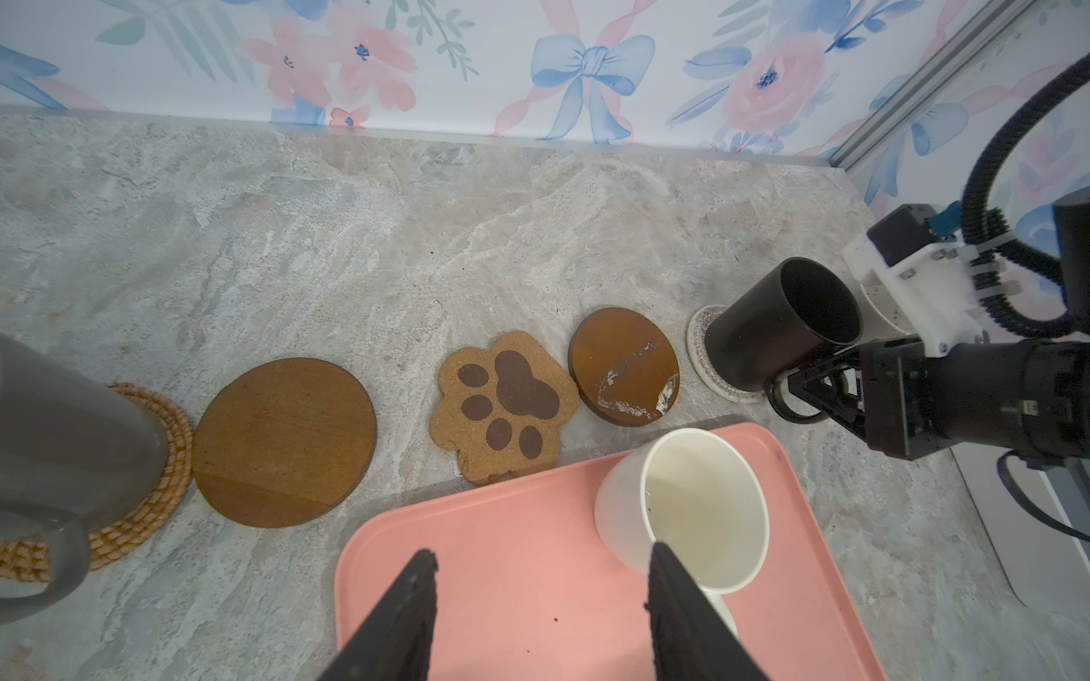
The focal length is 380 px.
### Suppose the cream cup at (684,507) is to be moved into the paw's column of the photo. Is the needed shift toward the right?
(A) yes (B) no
B

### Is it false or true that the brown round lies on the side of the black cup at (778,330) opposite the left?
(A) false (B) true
A

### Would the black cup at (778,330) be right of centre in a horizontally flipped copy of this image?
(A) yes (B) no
B

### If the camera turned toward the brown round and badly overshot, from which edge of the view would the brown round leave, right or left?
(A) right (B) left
A

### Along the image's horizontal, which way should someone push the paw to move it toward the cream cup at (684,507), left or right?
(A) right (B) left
A

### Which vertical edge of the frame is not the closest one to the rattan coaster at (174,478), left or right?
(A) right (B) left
A

